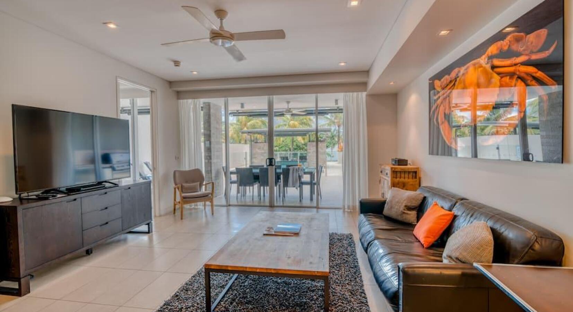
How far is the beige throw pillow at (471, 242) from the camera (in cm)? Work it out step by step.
Endpoints: (443, 250), (493, 250)
Real span ~ 33.9 cm
Span in the image = 493 - 443 = 50 px
Focal length ~ 260 px
Depth = focal length * real span / span in the image = 260 * 33.9 / 50 = 176.3 cm
